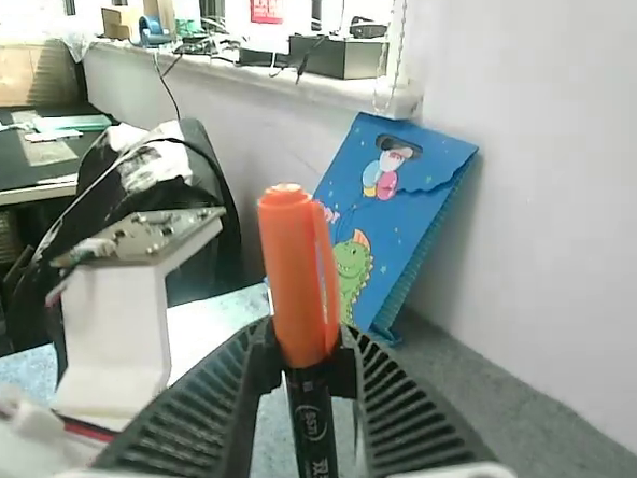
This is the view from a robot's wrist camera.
* **range to the orange marker @ column 296, row 292:** 11.3 cm
* **the spot at pixel column 354, row 73 depth from viewpoint:** 66.1 cm
* **camera range to the spot at pixel column 446, row 435:** 8.5 cm
* **nearer of the spot at pixel column 539, row 232 and the spot at pixel column 241, row 396:** the spot at pixel column 241, row 396
* **farthest of the spot at pixel column 252, row 16 and the spot at pixel column 501, row 13:** the spot at pixel column 252, row 16
* **camera range to the spot at pixel column 574, row 379:** 45.5 cm
* **line length the spot at pixel column 354, row 73 to the orange marker @ column 296, row 292:** 60.0 cm
